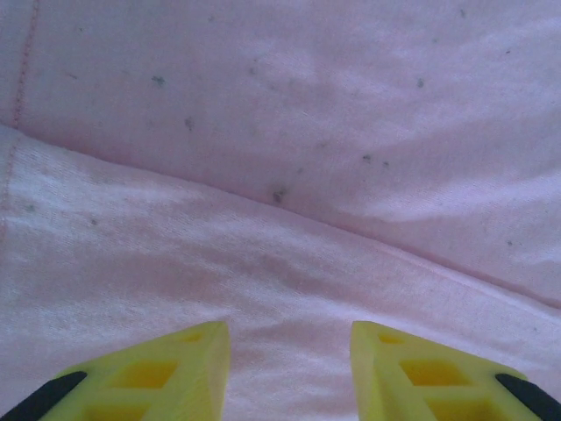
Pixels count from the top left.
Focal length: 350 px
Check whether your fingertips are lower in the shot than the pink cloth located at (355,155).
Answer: Yes.
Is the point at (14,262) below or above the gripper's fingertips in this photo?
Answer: Above.
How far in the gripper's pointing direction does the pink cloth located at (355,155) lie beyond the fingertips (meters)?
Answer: 0.037 meters.
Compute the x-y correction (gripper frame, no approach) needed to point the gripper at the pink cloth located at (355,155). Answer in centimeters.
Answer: Right by 2.1 centimeters / up by 4.0 centimeters.
